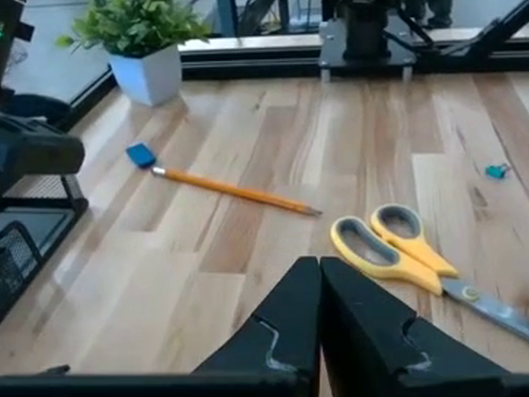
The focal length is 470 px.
- To line the orange pencil near (256, 195) up horizontally with the blue eraser near (140, 153) in the image, which way should it slide, left or right?
- left
- In standard pixel coordinates, does the orange pencil near (256, 195) have a smaller x-coordinate than the blue eraser near (140, 153)?
- no
